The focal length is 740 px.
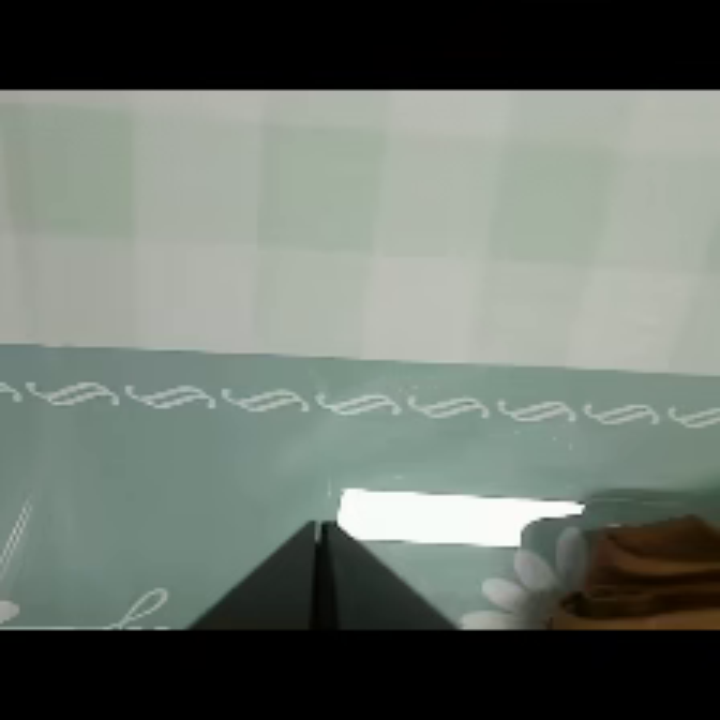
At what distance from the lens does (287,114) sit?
0.819ft

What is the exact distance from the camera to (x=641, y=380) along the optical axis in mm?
306

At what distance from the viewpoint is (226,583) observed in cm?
33.9

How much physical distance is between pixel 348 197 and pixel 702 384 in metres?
0.170

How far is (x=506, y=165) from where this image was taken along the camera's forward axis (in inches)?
10.35

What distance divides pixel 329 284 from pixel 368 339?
2.8 cm

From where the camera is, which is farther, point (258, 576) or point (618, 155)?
point (618, 155)

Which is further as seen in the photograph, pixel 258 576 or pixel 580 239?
pixel 580 239

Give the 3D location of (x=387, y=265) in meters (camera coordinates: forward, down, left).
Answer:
(0.276, -0.051, -0.028)

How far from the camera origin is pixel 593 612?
0.343 metres

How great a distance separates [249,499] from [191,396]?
55 mm

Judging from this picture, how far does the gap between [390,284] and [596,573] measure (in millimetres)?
174

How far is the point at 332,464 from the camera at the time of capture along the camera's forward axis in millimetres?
315

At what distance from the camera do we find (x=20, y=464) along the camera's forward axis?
303mm

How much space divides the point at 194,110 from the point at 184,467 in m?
0.141

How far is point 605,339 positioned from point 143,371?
0.185 metres

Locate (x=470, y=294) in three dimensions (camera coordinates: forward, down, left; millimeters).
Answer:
(284, -41, -61)

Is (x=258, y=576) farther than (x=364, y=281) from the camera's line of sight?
No

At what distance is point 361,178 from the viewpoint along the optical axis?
26.1 centimetres

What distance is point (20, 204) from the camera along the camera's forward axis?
255mm

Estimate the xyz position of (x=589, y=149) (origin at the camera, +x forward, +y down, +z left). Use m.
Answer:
(0.262, -0.089, -0.098)
